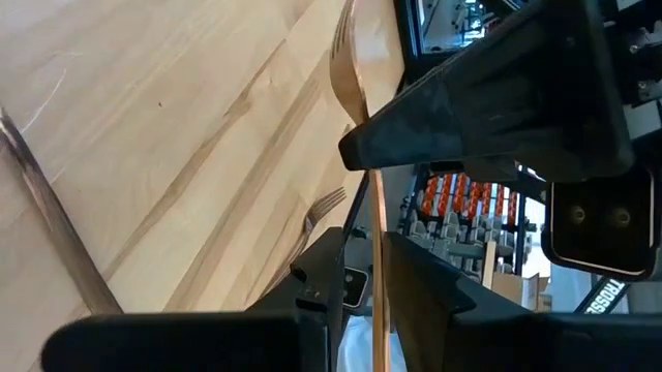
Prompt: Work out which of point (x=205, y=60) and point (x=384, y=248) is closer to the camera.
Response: point (x=384, y=248)

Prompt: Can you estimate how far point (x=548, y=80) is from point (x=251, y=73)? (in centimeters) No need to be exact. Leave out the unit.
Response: 21

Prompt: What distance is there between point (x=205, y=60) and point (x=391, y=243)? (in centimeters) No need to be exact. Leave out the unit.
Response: 19

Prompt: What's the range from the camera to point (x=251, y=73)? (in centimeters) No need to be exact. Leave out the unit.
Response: 25

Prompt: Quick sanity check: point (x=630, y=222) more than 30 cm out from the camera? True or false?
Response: False.

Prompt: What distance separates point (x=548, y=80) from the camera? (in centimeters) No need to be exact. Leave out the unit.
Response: 11

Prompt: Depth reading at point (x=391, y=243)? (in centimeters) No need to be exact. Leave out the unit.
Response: 9

